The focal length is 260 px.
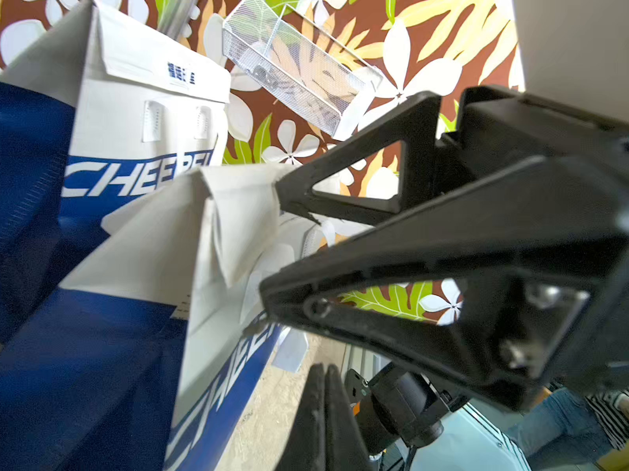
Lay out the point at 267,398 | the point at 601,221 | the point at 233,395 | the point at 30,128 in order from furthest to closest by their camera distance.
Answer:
the point at 267,398 > the point at 30,128 > the point at 233,395 > the point at 601,221

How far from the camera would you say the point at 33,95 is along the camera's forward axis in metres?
0.18

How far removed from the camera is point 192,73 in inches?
9.99

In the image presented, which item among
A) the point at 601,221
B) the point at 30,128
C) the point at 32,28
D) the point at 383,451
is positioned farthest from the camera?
the point at 32,28

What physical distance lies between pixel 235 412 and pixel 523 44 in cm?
22.4

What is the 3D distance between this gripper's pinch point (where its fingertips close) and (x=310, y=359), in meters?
0.38

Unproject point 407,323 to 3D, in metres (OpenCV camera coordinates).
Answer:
(0.029, 0.025, 0.081)

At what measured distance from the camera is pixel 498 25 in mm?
463

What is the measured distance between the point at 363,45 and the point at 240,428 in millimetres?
637

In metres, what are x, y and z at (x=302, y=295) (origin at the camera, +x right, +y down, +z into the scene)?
(-0.003, 0.016, 0.075)

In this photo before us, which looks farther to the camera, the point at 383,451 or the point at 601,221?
the point at 383,451

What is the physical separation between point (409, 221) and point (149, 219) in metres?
0.08

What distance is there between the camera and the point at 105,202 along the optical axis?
20.9 cm

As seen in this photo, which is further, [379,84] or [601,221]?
[379,84]

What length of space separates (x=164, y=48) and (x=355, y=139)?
0.616ft

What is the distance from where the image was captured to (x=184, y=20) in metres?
0.62

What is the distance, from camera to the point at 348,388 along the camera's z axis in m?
0.44

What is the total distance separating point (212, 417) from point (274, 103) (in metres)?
0.61

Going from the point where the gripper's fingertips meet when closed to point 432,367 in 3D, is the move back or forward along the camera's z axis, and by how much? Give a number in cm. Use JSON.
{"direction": "back", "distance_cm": 2.3}

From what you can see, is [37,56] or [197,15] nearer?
[37,56]

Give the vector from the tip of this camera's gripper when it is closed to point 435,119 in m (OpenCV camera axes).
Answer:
(0.046, -0.094, 0.011)

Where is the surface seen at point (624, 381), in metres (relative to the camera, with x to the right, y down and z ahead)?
(0.077, 0.034, 0.062)

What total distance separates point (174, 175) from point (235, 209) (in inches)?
8.25

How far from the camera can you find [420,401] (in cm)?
31.5

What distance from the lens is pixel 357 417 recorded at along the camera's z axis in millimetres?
367

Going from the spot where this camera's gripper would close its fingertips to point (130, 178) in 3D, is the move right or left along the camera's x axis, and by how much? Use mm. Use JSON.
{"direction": "left", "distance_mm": 150}

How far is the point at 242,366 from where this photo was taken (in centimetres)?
15.3
